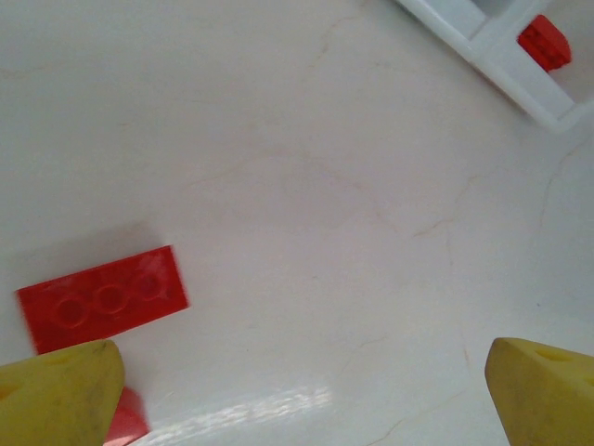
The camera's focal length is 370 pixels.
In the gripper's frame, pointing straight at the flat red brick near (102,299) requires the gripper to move down.
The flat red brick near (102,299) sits 11.0 cm from the gripper's fingertips.
